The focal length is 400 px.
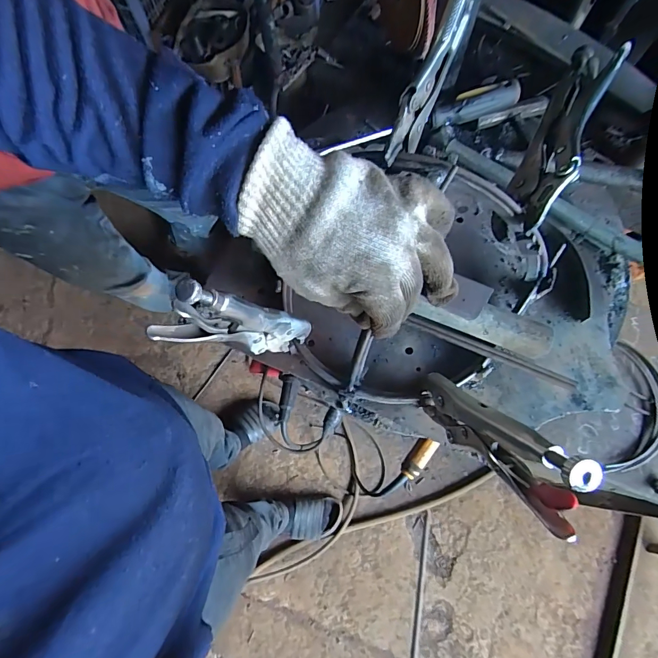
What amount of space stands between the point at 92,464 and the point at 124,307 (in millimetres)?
1176

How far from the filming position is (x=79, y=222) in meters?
0.616

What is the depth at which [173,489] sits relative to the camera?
26.6 cm

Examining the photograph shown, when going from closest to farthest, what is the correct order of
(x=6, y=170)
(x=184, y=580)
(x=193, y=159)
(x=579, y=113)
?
1. (x=193, y=159)
2. (x=184, y=580)
3. (x=579, y=113)
4. (x=6, y=170)

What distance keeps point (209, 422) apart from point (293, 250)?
0.516 m

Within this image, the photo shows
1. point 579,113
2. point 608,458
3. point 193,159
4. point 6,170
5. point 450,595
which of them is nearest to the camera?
point 193,159

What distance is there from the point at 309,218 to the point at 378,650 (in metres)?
1.207

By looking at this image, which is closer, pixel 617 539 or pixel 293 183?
pixel 293 183

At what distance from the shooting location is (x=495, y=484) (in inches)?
44.99

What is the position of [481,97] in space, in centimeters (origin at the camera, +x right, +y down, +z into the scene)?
(17.6, -26.6, 46.2)

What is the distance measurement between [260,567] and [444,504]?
0.529 m

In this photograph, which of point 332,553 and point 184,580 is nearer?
point 184,580

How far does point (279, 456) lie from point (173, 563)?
93.8 cm

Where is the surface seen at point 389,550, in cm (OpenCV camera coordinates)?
(16.5, 60.2, 109.1)

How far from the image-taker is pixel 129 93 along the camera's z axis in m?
0.216

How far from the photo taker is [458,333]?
383mm

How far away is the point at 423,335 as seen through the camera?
1.314 ft

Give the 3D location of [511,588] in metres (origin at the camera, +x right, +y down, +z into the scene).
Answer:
(0.485, 0.690, 1.067)

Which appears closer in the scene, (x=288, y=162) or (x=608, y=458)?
(x=288, y=162)

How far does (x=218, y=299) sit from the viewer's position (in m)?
0.239

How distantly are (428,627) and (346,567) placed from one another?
25.1 cm

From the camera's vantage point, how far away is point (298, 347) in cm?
38.3

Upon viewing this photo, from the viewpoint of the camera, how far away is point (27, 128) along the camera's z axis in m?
0.213
